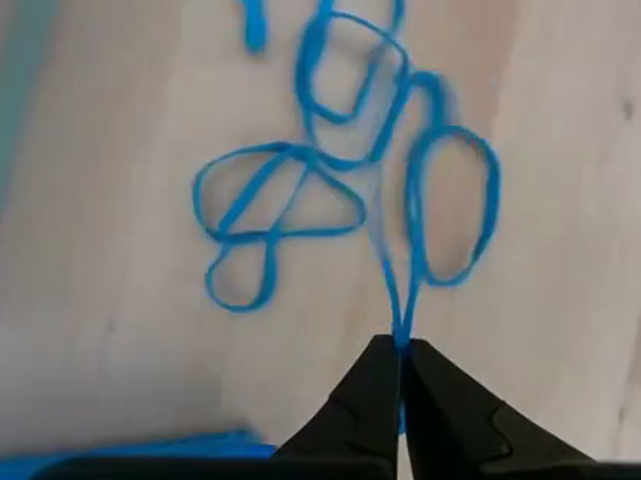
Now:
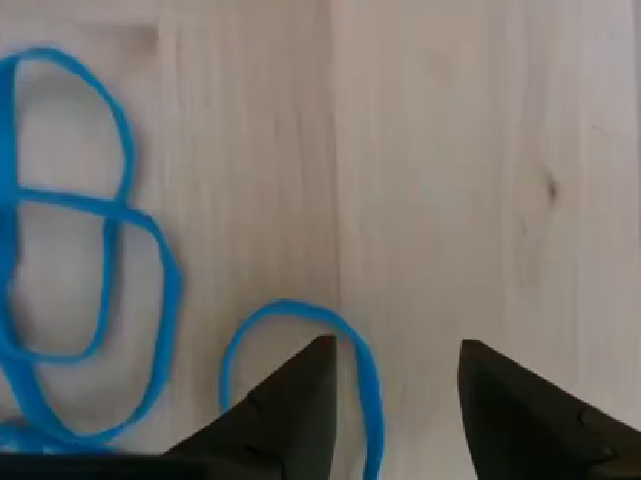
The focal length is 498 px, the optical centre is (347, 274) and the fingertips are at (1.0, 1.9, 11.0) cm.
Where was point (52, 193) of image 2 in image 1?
[354, 18]
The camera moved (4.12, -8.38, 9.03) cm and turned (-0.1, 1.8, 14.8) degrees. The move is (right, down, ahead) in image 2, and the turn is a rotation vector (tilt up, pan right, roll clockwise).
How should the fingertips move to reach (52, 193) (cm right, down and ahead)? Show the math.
Same point in image 1: (354, 18)
Lens distortion: small
With the camera's turn undone = (354, 18) rotated by (0.1, -1.8, -14.8) degrees = (273, 25)
Parallax in x = 273 - 52 = 221 px
Pixels from centre = 273 - 347 = -74 px
Depth = (focal length · move right - pixels from centre · move ahead) / parallax = (498 · 4.12 - (-74) · 9.03) / 221 = (2051.76 - (-668.22)) / 221 = 2719.98 / 221 = 12.3 cm
Right of the camera = (x - centre x) · depth / focal length = (52 - 347) · 12.3 / 498 = -7.3 cm
Down from the camera = (y - centre y) · depth / focal length = (193 - 274) · 12.3 / 498 = -2.0 cm
Offset = (right, down, depth) - fingertips = (-7.3, -2.0, 12.3) - (1.0, 1.9, 11.0) = (-8.3, -3.9, 1.3) cm
Is that point where the fingertips would close? no
